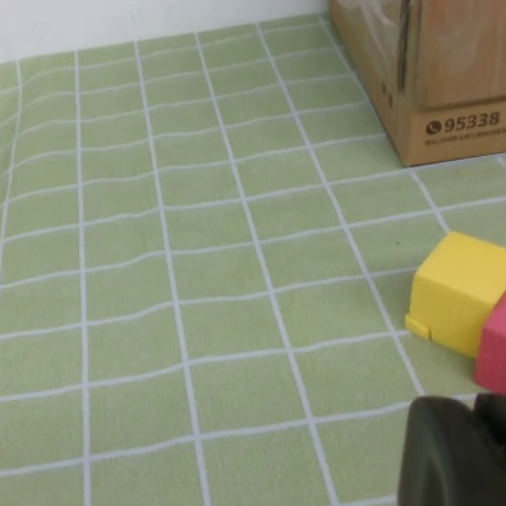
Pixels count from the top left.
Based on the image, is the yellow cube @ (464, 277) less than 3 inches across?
Yes.

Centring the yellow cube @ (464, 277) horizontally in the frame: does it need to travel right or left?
left

